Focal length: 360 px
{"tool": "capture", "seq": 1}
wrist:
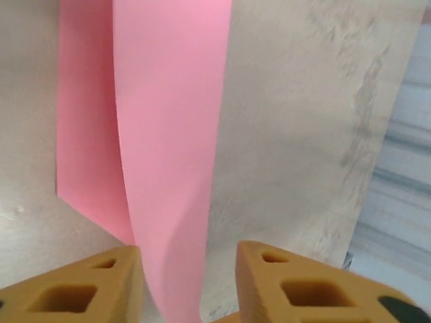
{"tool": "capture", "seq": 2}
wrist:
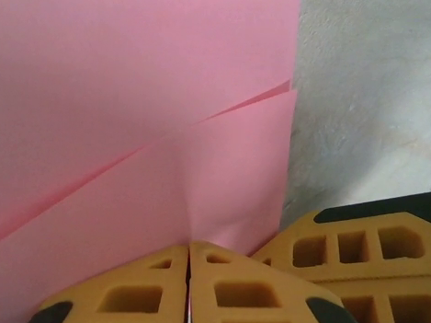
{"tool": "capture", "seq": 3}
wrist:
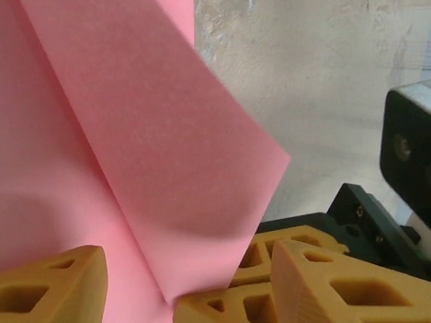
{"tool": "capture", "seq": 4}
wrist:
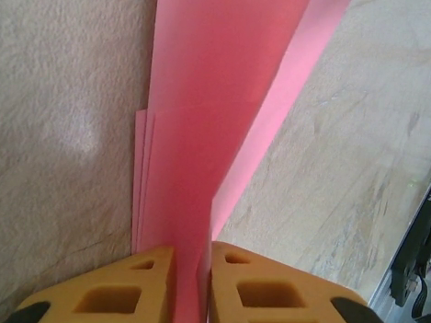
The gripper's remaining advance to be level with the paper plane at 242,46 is 20 millimeters.
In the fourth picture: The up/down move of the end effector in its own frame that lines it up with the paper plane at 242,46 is 51 millimeters up.
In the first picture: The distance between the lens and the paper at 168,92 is 178 millimeters.
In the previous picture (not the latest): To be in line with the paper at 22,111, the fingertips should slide 39 millimeters left.
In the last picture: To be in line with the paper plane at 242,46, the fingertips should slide 14 millimeters right.
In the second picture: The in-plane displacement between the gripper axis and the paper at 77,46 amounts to 17 millimeters left and 59 millimeters up.
